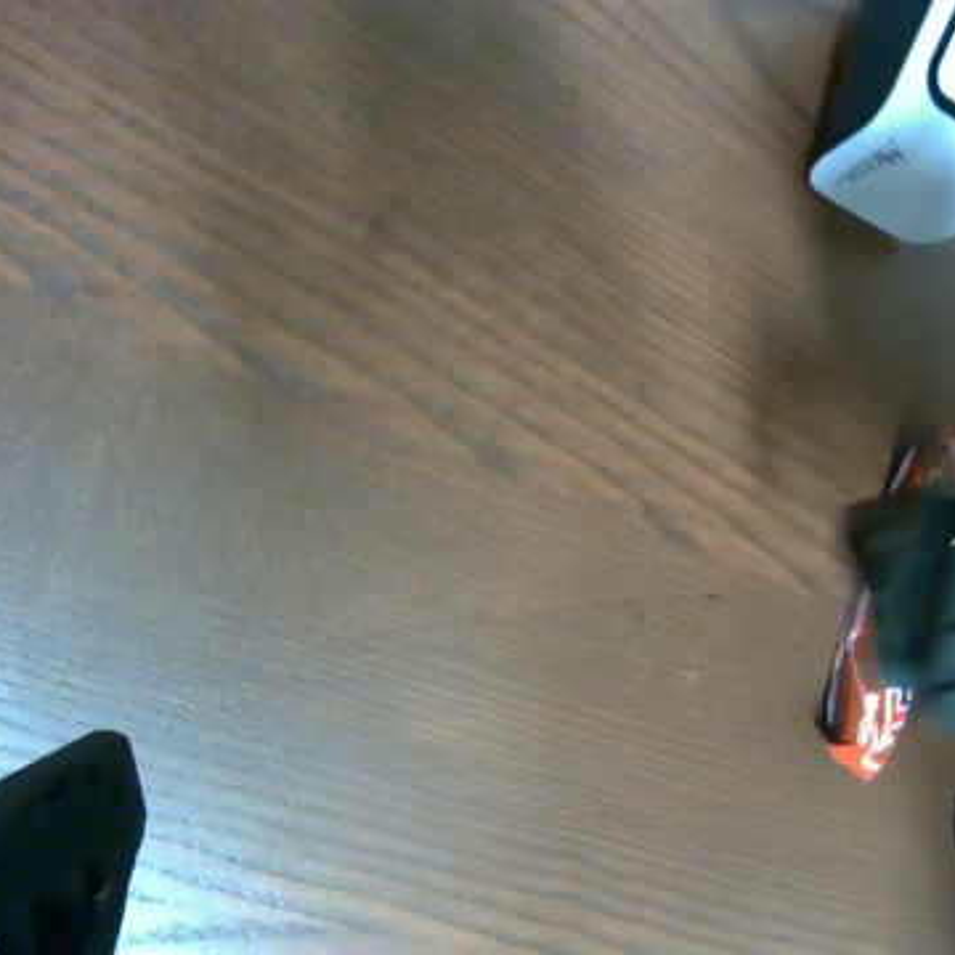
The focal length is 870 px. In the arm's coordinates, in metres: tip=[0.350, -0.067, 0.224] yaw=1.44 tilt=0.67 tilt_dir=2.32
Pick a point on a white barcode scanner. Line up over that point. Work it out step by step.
White barcode scanner: pixel (953, 78)
Spot straight below the gripper: (245, 599)
Offset right in the image: about 0.263 m
Offset up in the image: about 0.213 m
Image right, in the arm's axes = (cos(yaw), sin(yaw)) = (cos(1.44), sin(1.44)) = (0.130, 0.991)
Image up, in the arm's axes = (-sin(yaw), cos(yaw)) = (-0.991, 0.130)
Move = offset right * image right + offset up * image up = 0.263 * (0.130, 0.991) + 0.213 * (-0.991, 0.130) = (-0.177, 0.288) m
New position = tip + move = (0.350, -0.067) + (-0.177, 0.288) = (0.173, 0.221) m
Distance to move = sqrt((-0.177)^2 + 0.288^2) = 0.338 m
Already lined up (within 0.02 m)? 0.338 >= 0.02, so no
